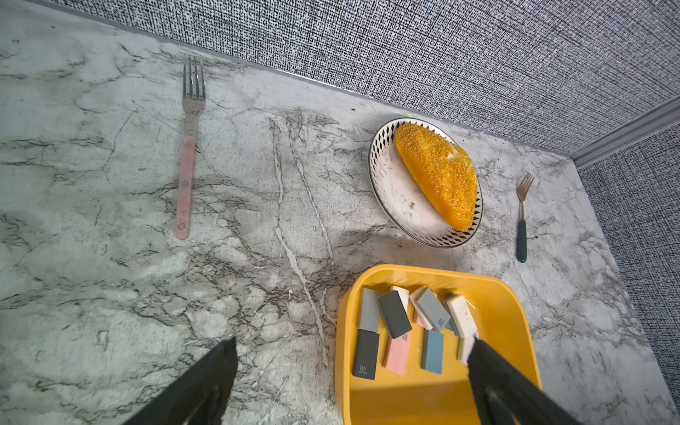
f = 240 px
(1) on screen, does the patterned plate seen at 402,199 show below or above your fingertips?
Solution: In the photo, the patterned plate seen at 402,199 is above the fingertips.
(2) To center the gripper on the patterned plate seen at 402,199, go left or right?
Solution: Relative to the gripper, the patterned plate seen at 402,199 is on the right.
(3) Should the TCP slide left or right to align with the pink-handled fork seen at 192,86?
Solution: To reach the pink-handled fork seen at 192,86, the hand has to go left.
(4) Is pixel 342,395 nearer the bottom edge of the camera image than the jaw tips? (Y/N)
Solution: Y.
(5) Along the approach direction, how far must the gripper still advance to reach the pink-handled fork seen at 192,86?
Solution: In the gripper's forward direction, the gap from the tips to the pink-handled fork seen at 192,86 measures 27.3 centimeters.
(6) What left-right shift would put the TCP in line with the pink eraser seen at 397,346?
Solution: The TCP must translate sideways to align with the pink eraser seen at 397,346, by 5.8 centimeters right.
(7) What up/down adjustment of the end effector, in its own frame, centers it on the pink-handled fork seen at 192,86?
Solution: According to the wrist camera, the pink-handled fork seen at 192,86 sits relative to the claw's center line at 9.0 centimeters up.
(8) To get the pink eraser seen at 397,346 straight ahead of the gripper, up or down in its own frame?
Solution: In the tool frame, pointing straight at the pink eraser seen at 397,346 requires the gripper to move down.
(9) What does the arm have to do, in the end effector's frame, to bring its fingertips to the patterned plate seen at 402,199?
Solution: The TCP reaches the patterned plate seen at 402,199 after a tool-frame translation of 8.2 centimeters right, 5.1 centimeters down and 26.5 centimeters forward.
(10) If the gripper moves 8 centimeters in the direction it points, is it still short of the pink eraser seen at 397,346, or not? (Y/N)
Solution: Y.
